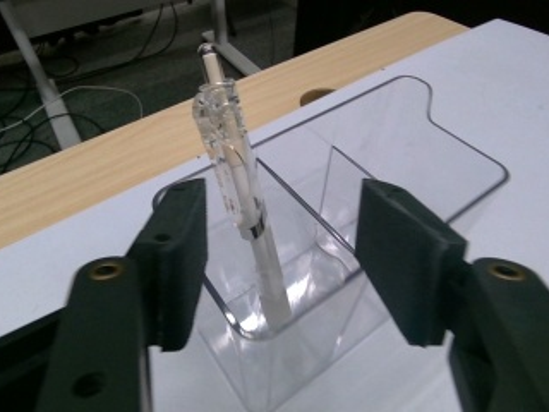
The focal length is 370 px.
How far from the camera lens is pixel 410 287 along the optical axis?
8.4 centimetres

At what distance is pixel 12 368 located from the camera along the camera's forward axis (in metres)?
0.063

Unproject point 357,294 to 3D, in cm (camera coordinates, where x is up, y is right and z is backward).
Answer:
(-2.6, 2.4, -10.9)

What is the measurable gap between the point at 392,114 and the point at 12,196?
27.7 centimetres

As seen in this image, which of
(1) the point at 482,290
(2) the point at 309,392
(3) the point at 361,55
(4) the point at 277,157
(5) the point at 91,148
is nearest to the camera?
(1) the point at 482,290

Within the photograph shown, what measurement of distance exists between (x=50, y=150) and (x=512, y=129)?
123.9cm

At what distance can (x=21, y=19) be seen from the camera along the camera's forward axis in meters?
1.088

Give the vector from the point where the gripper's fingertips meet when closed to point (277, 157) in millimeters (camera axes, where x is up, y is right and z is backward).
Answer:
(27, -4, -45)

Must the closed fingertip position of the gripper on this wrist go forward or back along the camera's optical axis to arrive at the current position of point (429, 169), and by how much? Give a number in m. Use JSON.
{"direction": "forward", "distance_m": 0.069}

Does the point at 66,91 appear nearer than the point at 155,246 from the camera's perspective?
No

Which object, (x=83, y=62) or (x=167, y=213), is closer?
(x=167, y=213)

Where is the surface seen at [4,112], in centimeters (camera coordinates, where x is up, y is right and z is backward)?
(33.1, -95.4, -125.3)

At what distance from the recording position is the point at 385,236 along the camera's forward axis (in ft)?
0.309

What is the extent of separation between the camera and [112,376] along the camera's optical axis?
4.9cm

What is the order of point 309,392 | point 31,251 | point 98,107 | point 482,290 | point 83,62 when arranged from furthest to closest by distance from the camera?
point 83,62
point 98,107
point 31,251
point 309,392
point 482,290

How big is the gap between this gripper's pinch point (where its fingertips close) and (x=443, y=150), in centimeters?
9.8

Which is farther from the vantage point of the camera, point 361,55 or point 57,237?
point 361,55

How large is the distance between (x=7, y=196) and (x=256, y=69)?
1294 mm

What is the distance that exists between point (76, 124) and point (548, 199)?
132.4 centimetres

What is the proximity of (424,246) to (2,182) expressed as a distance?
323 mm

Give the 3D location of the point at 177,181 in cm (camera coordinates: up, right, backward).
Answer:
(1.8, -7.0, -26.5)

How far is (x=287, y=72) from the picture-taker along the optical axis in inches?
15.62

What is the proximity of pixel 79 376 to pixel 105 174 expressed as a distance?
0.273m

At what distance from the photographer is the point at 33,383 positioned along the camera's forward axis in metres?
0.063

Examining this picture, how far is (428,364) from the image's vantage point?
189mm

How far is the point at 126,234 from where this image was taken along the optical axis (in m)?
0.235

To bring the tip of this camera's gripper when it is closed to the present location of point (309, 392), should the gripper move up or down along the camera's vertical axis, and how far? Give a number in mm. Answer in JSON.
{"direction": "down", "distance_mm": 83}
